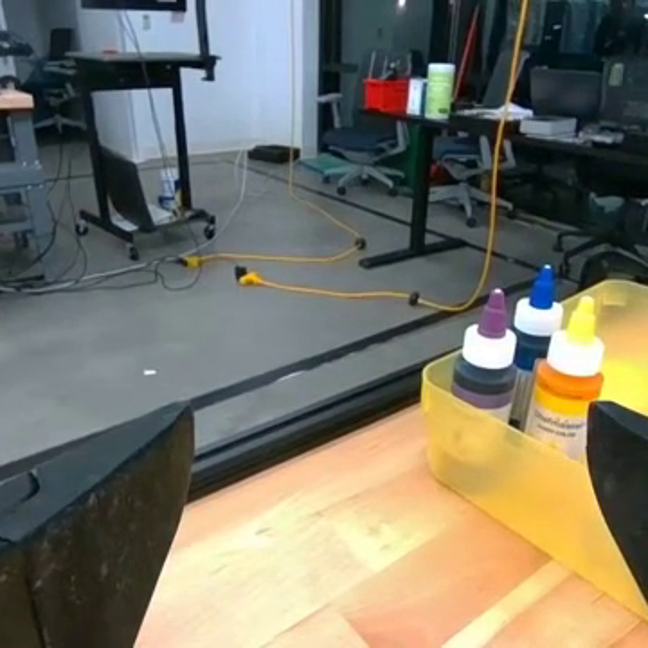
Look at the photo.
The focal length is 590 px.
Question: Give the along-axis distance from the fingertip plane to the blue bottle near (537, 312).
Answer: 0.231m

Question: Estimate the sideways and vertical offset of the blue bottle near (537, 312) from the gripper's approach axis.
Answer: 0.106m to the right and 0.052m down

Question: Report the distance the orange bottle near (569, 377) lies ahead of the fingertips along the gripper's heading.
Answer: 0.180m

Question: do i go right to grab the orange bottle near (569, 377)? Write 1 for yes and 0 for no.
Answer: 1

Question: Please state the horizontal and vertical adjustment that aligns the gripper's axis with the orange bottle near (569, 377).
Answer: 0.109m to the right and 0.071m down

